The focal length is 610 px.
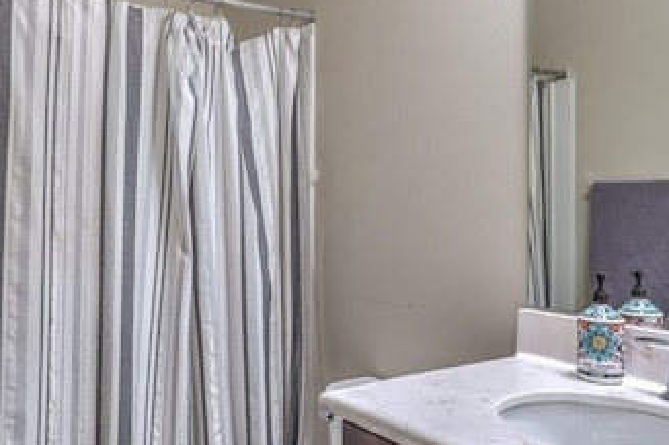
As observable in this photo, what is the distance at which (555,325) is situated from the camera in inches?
50.9

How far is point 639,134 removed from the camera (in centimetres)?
122

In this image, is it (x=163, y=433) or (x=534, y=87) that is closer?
(x=534, y=87)

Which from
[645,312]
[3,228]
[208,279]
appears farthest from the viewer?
[208,279]

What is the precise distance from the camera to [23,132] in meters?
1.41

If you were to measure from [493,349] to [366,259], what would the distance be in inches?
19.3

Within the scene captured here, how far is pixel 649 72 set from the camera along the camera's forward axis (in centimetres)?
121

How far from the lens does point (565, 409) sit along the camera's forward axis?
1.09 meters

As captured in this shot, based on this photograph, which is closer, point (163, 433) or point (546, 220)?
point (546, 220)

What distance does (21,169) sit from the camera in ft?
4.64

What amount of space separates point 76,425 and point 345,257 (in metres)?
0.88

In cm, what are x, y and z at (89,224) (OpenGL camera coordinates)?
(-62, -1, -150)

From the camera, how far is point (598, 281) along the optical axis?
1.26m

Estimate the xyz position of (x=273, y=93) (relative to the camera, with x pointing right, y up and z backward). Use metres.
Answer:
(-0.19, 0.39, -1.85)

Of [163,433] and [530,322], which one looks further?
[163,433]

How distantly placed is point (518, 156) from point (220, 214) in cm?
82

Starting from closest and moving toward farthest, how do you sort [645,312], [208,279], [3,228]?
[645,312] < [3,228] < [208,279]

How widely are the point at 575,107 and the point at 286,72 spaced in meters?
0.90

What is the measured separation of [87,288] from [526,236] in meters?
1.07

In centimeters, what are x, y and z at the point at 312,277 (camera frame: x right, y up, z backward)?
(-7, -18, -193)

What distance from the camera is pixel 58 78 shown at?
4.81 ft

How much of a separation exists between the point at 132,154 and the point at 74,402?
65 cm

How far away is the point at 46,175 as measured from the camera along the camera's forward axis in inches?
56.8
